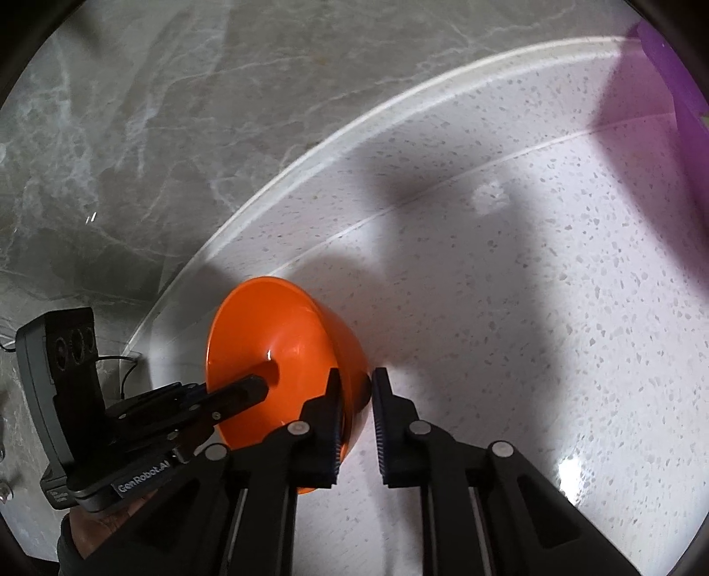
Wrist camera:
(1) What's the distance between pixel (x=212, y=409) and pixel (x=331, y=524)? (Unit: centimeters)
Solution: about 10.2 cm
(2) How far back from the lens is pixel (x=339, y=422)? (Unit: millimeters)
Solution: about 87 mm
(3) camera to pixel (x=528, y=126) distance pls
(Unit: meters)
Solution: about 0.094 m
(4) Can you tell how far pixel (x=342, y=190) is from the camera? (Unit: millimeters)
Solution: about 146 mm
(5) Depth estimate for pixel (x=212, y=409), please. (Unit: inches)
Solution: about 4.5 in
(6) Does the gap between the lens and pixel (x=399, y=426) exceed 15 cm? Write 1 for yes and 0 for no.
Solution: 0
